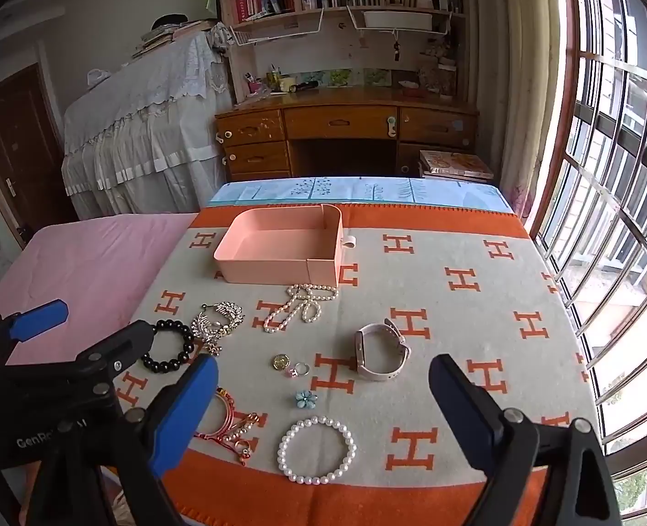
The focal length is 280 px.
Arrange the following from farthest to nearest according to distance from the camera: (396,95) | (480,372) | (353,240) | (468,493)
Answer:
1. (396,95)
2. (353,240)
3. (480,372)
4. (468,493)

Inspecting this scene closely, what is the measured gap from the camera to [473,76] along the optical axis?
915 mm

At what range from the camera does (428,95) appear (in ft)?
3.618

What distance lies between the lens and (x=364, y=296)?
356 millimetres

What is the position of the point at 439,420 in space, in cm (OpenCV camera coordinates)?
(11.5, 15.3, 22.8)

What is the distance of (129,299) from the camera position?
1.880 ft

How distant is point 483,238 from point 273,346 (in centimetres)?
37.1

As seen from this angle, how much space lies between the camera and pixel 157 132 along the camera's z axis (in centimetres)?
112.8

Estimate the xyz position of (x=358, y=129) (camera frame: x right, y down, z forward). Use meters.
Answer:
(0.148, -0.565, 1.083)

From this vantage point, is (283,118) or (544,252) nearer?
(544,252)

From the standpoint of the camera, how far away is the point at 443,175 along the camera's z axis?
86.3cm

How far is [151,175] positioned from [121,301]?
102.5cm

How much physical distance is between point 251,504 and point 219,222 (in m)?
0.476

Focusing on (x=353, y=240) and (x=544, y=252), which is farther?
(x=544, y=252)

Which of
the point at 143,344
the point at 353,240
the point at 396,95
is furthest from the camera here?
the point at 396,95

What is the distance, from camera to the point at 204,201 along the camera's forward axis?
1.363 m

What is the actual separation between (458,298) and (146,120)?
5.223ft

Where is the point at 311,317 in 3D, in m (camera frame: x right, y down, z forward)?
(-0.015, 0.067, 0.340)

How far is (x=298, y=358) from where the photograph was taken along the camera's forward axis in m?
0.300

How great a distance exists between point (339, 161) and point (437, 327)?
1.361 m

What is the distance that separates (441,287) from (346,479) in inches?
10.38

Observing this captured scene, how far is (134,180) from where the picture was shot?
1.302m

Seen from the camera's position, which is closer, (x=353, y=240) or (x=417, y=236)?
(x=353, y=240)
